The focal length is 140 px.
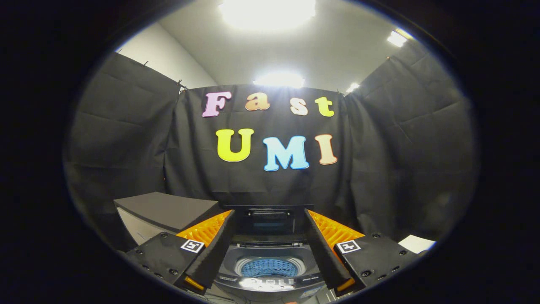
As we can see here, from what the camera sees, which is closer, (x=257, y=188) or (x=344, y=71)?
(x=257, y=188)

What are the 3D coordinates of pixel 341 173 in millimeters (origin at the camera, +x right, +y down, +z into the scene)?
(585, 160, 1106)

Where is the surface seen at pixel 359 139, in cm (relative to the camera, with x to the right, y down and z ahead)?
(74.9, -18.4, 103.9)

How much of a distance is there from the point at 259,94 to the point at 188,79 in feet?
5.377

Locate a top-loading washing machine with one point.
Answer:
(270, 276)

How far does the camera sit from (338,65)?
198.8 cm

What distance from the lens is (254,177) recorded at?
42.21 inches

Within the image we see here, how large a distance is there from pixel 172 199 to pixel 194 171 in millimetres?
619

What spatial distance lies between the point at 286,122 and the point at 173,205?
110.7 cm

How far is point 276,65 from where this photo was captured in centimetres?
229.9

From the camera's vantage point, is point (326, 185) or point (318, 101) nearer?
point (326, 185)

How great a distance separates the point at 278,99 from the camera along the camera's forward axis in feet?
4.166

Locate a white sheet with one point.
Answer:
(417, 243)

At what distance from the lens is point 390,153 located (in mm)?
742

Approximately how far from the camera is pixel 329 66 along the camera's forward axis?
2.093 m

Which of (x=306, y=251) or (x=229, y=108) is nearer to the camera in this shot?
(x=306, y=251)

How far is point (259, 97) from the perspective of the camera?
4.184 feet

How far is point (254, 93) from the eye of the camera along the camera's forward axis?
50.64 inches

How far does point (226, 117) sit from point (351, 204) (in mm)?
1443
